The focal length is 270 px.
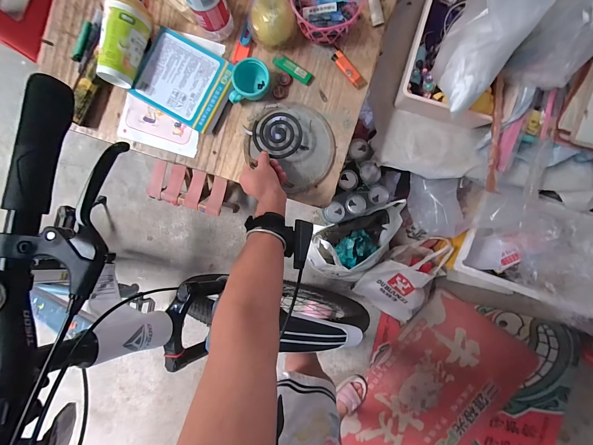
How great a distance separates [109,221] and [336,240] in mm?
878

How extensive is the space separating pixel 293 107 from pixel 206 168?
21.2 centimetres

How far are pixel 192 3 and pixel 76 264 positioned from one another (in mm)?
451

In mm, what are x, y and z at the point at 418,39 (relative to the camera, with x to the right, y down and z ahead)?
(252, -377, 567)

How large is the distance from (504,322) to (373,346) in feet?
1.66

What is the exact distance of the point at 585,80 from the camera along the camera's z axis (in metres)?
0.54

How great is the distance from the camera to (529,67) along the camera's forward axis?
523 millimetres

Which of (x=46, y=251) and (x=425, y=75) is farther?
(x=425, y=75)

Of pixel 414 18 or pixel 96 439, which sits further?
pixel 96 439

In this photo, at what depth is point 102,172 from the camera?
0.778 ft

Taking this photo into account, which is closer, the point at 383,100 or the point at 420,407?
the point at 383,100

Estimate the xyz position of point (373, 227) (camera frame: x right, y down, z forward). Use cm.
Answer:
(25.2, 1.7, 89.4)

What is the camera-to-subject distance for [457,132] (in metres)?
0.65

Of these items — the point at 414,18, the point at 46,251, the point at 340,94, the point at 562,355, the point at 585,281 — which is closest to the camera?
the point at 46,251

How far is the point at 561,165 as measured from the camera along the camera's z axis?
634 mm

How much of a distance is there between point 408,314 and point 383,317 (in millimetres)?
107

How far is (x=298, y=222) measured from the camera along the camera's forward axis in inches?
16.40

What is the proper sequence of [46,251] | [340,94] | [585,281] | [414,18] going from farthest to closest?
[585,281] > [414,18] > [340,94] > [46,251]

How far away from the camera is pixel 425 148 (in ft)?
2.19

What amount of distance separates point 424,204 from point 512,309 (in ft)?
2.14

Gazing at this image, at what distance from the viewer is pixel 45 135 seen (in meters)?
0.24

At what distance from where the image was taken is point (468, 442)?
1078 millimetres

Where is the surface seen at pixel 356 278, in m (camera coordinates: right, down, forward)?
(0.218, 0.202, 0.991)
